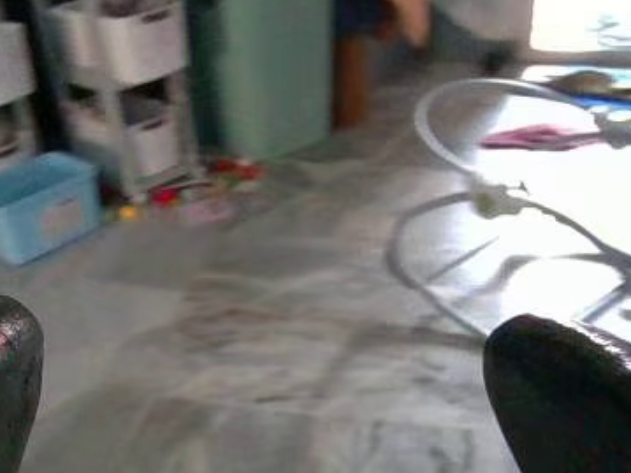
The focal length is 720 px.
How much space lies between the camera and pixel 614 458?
3.02 inches

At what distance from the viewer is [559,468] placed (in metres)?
0.086

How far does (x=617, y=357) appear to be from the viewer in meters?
0.085

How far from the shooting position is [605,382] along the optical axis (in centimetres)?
8.2

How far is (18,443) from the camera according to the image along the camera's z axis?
9.1 cm
